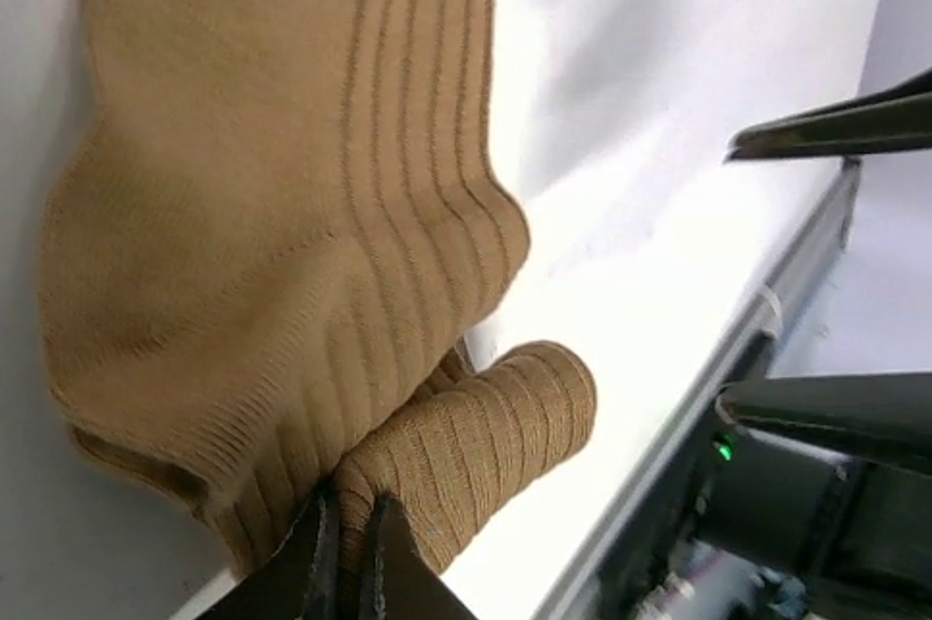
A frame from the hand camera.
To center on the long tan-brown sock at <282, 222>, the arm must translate left.
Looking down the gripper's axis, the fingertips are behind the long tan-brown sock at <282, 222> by 0.8 inches.
